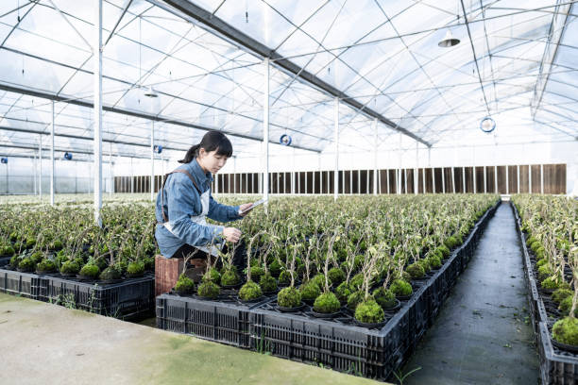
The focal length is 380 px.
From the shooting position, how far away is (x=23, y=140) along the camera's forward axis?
109 ft

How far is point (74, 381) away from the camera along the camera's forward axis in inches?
80.3

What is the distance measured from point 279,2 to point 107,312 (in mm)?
9692

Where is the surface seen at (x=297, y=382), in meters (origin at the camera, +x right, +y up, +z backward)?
(0.04, -1.02, -2.04)

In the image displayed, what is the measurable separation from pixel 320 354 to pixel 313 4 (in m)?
10.7

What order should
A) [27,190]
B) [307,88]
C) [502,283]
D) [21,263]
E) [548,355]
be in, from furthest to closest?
[27,190] > [307,88] > [502,283] > [21,263] > [548,355]

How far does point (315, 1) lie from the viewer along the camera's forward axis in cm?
1095

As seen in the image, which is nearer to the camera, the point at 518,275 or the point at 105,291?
the point at 105,291

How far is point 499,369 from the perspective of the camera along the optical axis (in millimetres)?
2830

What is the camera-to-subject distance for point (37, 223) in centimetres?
686

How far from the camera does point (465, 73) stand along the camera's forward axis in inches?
806

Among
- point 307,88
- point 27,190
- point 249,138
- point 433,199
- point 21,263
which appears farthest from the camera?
point 27,190

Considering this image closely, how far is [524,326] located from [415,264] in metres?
1.16

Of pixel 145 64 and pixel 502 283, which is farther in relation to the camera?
pixel 145 64

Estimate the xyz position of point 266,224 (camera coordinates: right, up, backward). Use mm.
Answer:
(-347, -494, -5930)

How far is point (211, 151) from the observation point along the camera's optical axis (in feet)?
10.8

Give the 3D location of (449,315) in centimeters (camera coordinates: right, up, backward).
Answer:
(171, -131, -405)

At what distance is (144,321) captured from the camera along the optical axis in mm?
3830

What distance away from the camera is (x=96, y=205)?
27.2 feet

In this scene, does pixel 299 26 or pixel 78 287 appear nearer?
pixel 78 287

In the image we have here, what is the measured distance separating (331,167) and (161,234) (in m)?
36.5

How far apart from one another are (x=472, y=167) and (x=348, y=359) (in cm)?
3518

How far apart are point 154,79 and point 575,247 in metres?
16.6
